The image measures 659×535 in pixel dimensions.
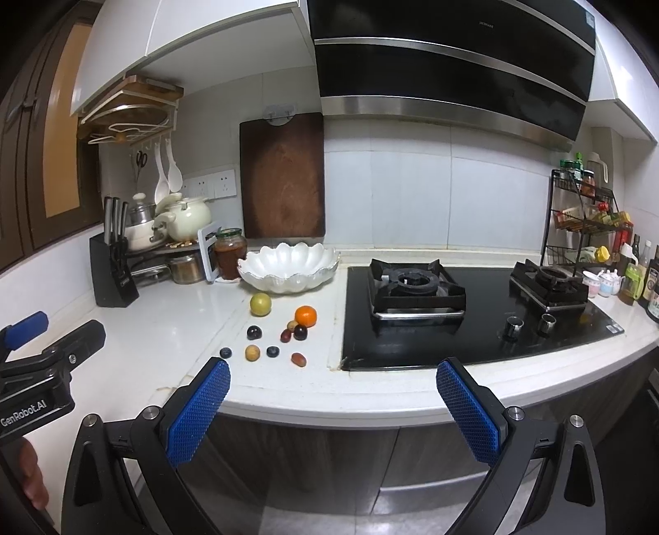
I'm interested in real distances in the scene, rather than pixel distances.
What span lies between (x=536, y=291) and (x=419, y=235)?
0.413 m

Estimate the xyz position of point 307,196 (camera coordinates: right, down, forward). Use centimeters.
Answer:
(-7.5, -26.1, 73.0)

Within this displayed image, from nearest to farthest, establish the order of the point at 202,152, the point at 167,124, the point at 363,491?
the point at 363,491, the point at 167,124, the point at 202,152

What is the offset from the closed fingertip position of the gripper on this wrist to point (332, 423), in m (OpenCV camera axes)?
(-0.002, 0.160, 0.188)

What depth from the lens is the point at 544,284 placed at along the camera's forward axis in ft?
1.670

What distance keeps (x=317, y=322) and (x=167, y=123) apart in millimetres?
778

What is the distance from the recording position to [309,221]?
0.761m

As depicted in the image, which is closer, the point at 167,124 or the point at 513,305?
the point at 513,305

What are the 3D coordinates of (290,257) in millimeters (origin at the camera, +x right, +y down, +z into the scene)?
(-136, -84, 801)

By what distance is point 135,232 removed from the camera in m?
0.630

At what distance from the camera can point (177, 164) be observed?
0.726 m

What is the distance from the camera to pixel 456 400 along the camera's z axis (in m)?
0.085

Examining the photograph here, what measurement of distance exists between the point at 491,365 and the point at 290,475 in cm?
48.9

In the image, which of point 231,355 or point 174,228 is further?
point 174,228

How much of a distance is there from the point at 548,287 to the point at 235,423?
782mm

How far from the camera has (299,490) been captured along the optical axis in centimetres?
51.1

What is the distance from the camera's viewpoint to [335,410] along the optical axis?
12.22 inches

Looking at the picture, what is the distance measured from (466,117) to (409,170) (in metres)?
0.250

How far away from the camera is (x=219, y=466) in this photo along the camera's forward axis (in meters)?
0.446

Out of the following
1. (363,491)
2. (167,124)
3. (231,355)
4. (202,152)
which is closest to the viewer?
(231,355)

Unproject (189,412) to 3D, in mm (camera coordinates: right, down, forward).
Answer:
(-48, 44, 68)

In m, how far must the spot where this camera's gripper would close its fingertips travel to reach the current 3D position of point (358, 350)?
0.300

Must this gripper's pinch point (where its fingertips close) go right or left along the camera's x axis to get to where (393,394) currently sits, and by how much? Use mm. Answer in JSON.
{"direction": "right", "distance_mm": 84}

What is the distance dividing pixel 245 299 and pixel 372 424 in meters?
0.440

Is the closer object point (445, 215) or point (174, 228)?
point (174, 228)

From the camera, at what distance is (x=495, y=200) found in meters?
0.704

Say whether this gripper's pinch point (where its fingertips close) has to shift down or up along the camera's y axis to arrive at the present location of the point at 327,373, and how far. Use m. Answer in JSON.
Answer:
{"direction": "down", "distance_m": 0.103}
